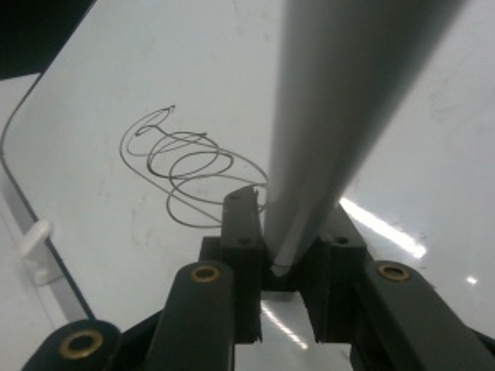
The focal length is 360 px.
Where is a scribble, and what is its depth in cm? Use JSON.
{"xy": [179, 160], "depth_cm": 16.1}
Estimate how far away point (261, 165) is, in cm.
13.9
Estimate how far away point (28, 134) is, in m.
0.23
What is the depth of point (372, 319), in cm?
6.5
